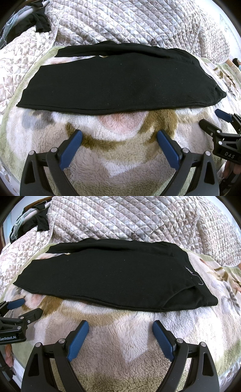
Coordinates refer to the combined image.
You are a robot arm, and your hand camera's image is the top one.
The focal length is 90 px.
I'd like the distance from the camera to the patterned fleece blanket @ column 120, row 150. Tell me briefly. Roughly 9.4 centimeters.
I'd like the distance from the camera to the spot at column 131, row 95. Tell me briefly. Roughly 13.8 centimeters.
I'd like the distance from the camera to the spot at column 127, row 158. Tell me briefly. Roughly 8.8 centimeters.
